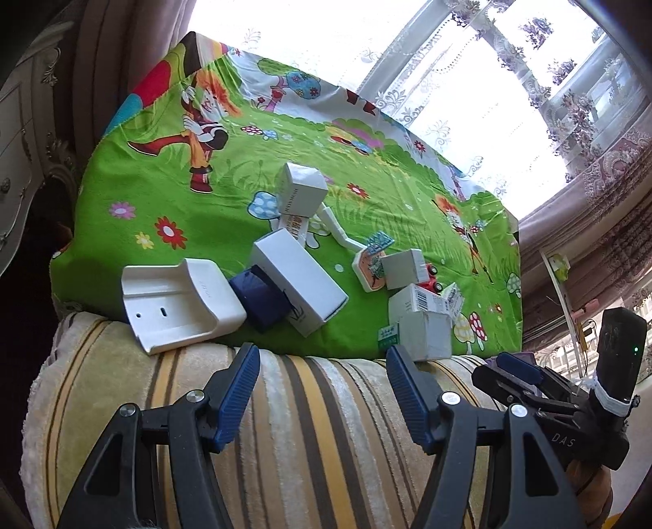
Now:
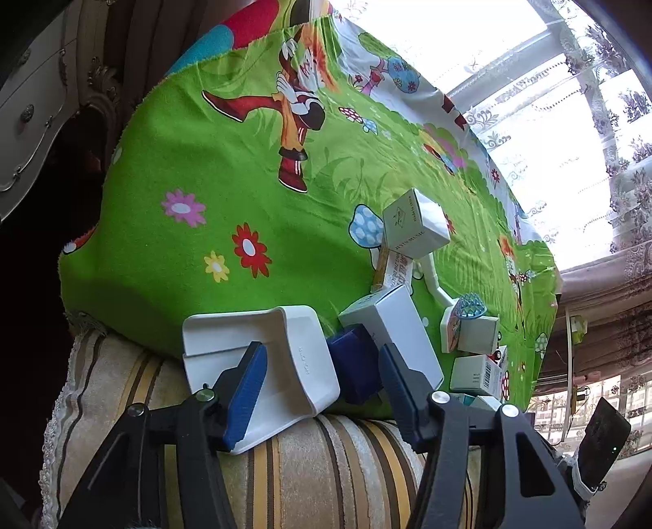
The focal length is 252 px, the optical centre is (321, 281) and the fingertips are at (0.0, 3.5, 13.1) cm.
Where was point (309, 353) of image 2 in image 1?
[210, 286]
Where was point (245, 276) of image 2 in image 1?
[166, 248]
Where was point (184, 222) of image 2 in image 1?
[123, 218]
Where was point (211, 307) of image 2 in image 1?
[139, 262]
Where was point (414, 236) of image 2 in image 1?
[293, 195]
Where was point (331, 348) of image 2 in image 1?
[232, 283]
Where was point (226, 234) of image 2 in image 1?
[150, 223]
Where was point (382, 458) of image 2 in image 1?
[293, 373]
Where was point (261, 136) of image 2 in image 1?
[173, 162]
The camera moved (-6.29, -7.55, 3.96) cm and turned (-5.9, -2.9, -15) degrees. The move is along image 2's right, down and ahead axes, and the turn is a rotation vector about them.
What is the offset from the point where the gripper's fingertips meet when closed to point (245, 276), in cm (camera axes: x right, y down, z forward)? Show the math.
Same point in image 1: (166, 248)
Lens distortion: too large to triangulate
Estimated depth ≈ 14.2 cm
Right of the camera = (x − centre x) × depth ÷ focal length = (245 − 321) × 14.2 ÷ 252 = -4.3 cm
Down from the camera = (y − centre y) × depth ÷ focal length = (276 − 281) × 14.2 ÷ 252 = -0.3 cm
From the fingertips = (right, down, depth) − fingertips = (-4.3, -0.3, 14.2) − (0.0, 3.5, 13.1) = (-4.3, -3.8, 1.1) cm
If I closed now, would that point be between the fingertips? no
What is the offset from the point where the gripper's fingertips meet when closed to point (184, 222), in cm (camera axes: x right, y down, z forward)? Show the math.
Same point in image 1: (123, 218)
Lens distortion: too large to triangulate
Estimated depth ≈ 11.1 cm
Right of the camera ≈ -6.9 cm
Down from the camera ≈ -3.0 cm
From the fingertips = (right, down, depth) − fingertips = (-6.9, -3.0, 11.1) − (0.0, 3.5, 13.1) = (-6.9, -6.5, -2.0) cm
If I closed now, would that point be between the fingertips? no
